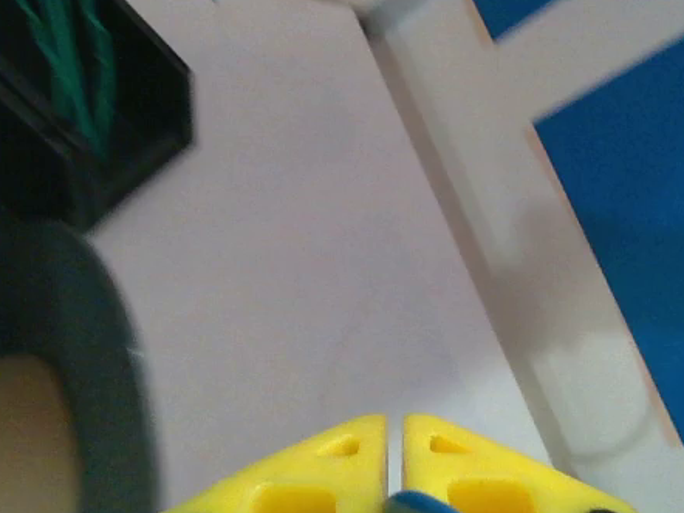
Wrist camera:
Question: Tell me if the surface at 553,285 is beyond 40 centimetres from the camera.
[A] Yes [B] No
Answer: [A]

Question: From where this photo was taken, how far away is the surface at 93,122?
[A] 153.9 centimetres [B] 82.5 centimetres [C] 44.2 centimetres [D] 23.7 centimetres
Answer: [C]

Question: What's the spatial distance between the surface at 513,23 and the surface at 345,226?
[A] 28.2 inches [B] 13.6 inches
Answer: [B]

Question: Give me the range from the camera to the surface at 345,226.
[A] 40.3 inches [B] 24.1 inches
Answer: [B]

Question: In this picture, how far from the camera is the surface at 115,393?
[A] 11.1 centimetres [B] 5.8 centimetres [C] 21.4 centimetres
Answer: [C]

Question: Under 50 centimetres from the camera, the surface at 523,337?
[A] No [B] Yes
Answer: [A]

